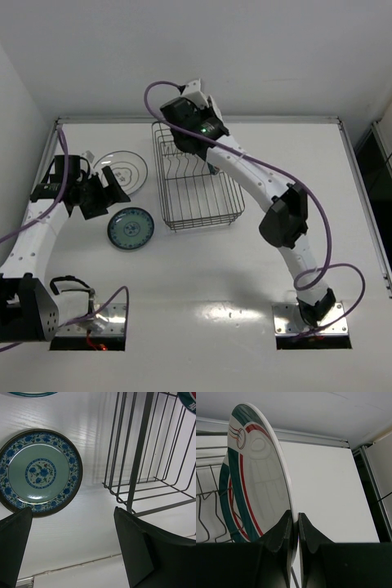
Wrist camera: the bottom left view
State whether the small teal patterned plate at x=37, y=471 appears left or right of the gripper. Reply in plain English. To line up with the small teal patterned plate at x=37, y=471, the gripper must shift left.
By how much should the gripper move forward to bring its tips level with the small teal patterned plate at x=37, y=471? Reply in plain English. The small teal patterned plate at x=37, y=471 lies ahead of the gripper tips, along the gripper axis, by 11.7 centimetres.
